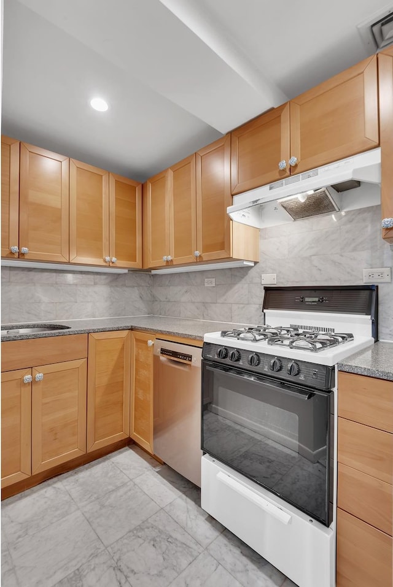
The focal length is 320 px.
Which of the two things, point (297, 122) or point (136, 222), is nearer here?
point (297, 122)

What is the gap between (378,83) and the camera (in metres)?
1.46

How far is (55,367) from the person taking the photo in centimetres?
208

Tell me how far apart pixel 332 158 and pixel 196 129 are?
3.70 ft

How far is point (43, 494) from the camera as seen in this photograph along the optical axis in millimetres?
1939

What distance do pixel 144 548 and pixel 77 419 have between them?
36.9 inches

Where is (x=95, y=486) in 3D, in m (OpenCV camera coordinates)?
(-0.64, 1.23, 2.00)

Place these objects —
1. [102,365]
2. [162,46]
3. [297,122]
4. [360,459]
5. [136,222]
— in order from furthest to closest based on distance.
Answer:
[136,222] → [102,365] → [297,122] → [162,46] → [360,459]

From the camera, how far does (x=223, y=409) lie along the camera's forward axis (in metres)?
1.66

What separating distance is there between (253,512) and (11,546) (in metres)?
1.21

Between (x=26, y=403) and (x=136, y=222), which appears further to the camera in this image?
(x=136, y=222)

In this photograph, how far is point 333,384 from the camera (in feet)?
4.14

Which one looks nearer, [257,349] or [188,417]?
[257,349]

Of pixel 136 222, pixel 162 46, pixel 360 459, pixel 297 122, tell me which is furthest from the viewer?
pixel 136 222

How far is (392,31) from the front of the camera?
147cm

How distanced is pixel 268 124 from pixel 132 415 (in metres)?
2.22

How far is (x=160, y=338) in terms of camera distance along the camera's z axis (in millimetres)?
2150

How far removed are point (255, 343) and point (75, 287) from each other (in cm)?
186

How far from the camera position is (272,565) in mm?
1474

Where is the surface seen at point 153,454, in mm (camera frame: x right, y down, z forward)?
(-312, 1165, 2275)

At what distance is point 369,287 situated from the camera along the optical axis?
1746 mm

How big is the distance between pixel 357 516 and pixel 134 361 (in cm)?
166

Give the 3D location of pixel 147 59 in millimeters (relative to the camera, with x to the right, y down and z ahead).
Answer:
(-233, -1118, 1503)
